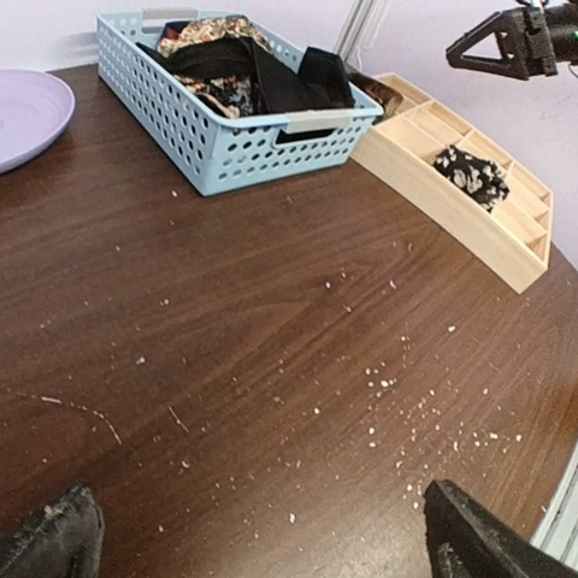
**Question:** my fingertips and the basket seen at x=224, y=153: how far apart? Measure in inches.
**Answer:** 10.7 inches

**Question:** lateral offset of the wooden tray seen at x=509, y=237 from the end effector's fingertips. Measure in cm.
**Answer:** 26.6 centimeters right

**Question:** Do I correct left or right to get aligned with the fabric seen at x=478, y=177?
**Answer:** right

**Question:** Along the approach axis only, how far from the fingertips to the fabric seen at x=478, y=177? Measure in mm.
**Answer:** 333 millimeters

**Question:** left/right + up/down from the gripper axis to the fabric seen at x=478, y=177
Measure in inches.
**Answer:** 8.9 inches right / 1.9 inches up

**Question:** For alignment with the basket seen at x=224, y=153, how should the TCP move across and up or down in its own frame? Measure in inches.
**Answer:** 1.2 inches left / 2.5 inches up

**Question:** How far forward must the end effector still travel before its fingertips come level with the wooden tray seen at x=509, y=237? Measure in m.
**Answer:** 0.312 meters

